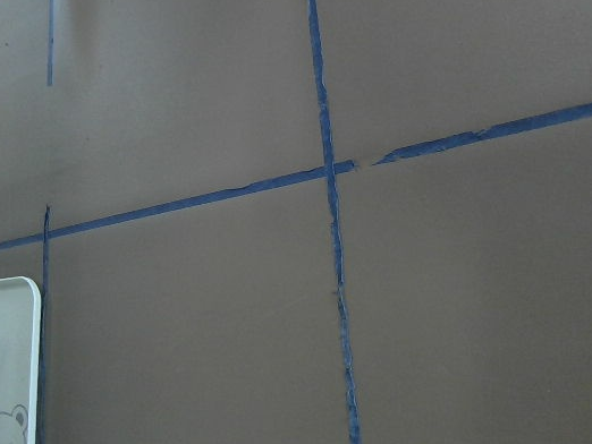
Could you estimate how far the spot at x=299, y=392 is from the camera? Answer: ~45.7 cm
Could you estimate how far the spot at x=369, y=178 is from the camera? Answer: ~45.2 cm
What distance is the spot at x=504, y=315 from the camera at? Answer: ~38.7 cm
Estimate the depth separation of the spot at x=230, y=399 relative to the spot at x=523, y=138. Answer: ~9.6 cm
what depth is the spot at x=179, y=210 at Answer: ~55.3 cm
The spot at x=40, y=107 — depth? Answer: ~70.3 cm
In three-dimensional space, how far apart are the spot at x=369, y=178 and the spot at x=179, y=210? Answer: ~21.3 cm
